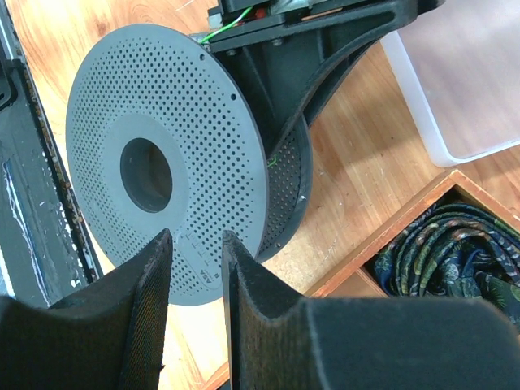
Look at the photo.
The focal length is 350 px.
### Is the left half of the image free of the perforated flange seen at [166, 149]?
no

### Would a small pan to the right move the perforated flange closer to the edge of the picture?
yes

